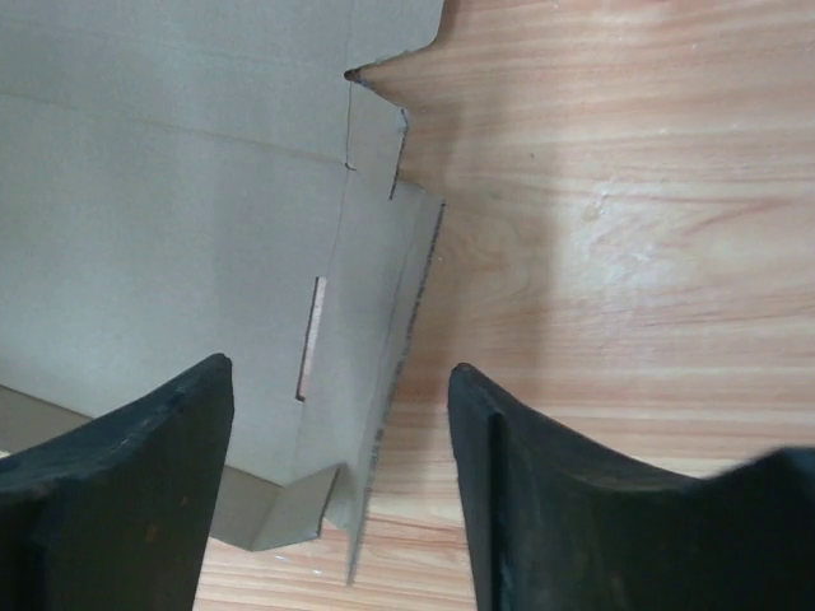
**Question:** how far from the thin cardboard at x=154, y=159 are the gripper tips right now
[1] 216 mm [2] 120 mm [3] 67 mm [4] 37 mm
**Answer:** 2

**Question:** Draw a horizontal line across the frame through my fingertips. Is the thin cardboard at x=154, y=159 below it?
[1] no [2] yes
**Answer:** 1

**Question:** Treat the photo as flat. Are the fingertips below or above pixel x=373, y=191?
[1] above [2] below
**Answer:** 2

